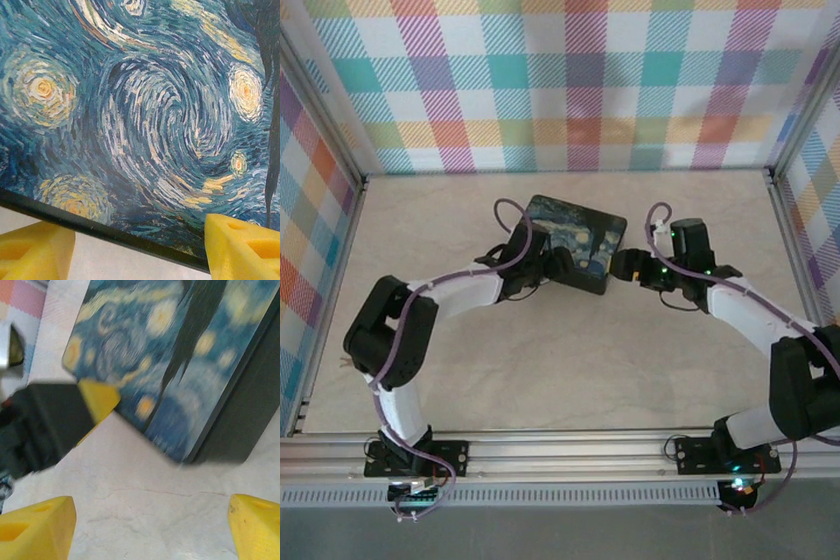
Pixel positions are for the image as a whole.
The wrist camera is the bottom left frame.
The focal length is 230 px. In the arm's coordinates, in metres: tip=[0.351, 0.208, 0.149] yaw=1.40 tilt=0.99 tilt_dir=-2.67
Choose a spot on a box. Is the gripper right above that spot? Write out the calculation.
Box: at (197, 350)
Spot straight below the gripper: (260, 494)
Error right in the image ~ 0.001 m
Error up in the image ~ 0.095 m
Image right, in the arm's axes = (cos(yaw), sin(yaw)) = (cos(1.40), sin(1.40)) = (0.170, 0.985)
Image up, in the arm's axes = (-sin(yaw), cos(yaw)) = (-0.985, 0.170)
Move = error right * image right + error up * image up = 0.001 * (0.170, 0.985) + 0.095 * (-0.985, 0.170) = (-0.093, 0.017) m
New position = tip + move = (0.351, 0.208) + (-0.093, 0.017) = (0.258, 0.225) m
Distance to move = sqrt((-0.093)**2 + 0.017**2) = 0.095 m
Lined up (within 0.02 m)? 0.095 >= 0.02, so no
